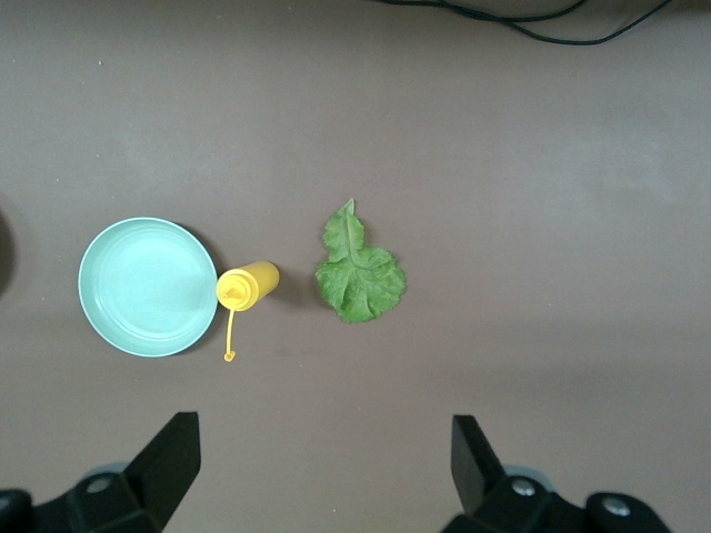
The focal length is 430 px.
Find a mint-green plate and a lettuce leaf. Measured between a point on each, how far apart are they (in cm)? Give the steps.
Mint-green plate: pixel (147, 272), depth ≈ 61.4 cm
Lettuce leaf: pixel (361, 278), depth ≈ 60.4 cm
Gap across the image ≈ 30.7 cm
Depth gap = 61.4 - 60.4 = 1.0 cm
Total distance = sqrt(gap across the image^2 + depth gap^2) = sqrt(30.7^2 + 1.0^2) = 30.7 cm
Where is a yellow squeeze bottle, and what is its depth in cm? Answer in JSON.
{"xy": [242, 285], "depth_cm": 46.7}
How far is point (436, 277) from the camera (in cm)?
61.2
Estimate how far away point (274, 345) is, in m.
0.630
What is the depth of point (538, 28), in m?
0.570
